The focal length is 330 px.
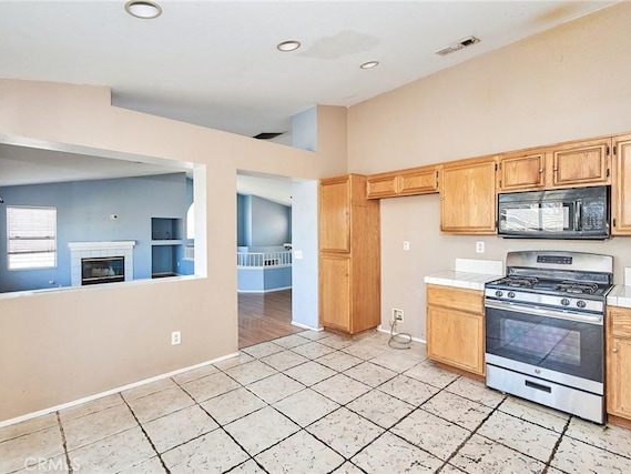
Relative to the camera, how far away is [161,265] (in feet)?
32.3

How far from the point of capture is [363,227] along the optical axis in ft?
13.8

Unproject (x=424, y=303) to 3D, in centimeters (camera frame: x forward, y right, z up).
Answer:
(396, 132, -81)

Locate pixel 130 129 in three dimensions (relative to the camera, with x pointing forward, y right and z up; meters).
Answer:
(2.92, -1.66, 0.97)

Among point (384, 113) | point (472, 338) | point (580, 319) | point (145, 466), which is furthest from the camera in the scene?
point (384, 113)

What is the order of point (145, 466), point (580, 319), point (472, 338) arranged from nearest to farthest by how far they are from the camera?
point (145, 466) < point (580, 319) < point (472, 338)

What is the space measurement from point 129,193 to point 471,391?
8.64m

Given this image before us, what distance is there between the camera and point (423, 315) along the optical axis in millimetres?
3972

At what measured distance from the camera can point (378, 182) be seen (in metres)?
4.11

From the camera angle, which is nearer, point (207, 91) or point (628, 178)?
point (628, 178)

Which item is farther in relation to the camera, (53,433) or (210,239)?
(210,239)

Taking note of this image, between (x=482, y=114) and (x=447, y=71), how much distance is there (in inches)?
26.9

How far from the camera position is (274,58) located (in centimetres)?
277

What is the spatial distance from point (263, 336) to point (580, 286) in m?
3.44

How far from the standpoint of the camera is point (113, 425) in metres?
2.36

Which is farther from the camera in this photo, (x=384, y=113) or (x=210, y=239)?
(x=384, y=113)

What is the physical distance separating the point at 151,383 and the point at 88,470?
113 centimetres

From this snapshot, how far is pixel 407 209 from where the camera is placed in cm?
412

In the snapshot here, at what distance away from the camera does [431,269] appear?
3878mm

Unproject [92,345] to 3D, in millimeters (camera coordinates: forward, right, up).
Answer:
(2749, -1888, -919)

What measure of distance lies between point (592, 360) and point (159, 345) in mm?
3548

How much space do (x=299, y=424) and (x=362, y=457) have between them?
534mm

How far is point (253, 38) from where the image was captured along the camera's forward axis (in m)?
2.39
